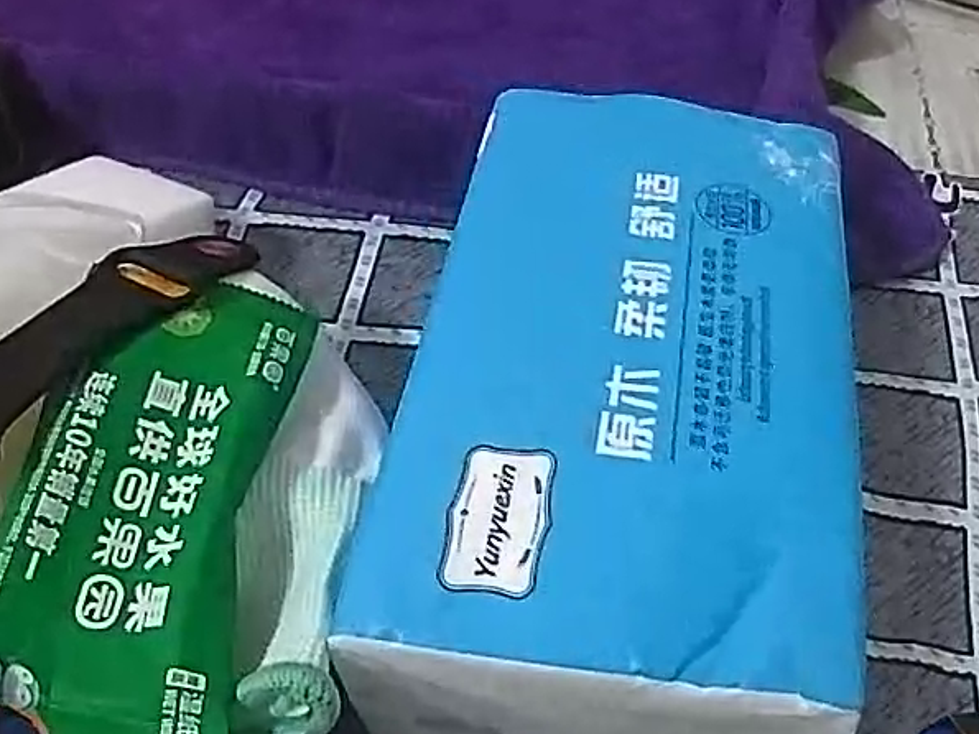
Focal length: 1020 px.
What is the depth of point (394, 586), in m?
0.16
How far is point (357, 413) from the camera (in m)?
0.21
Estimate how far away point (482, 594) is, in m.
0.16
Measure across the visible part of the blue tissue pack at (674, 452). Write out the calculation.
True span ≈ 8.4 cm
Opposite edges: (396, 413), (857, 478)
Span in pixels = √((857 − 396)² + (478 − 413)²) = 466 px
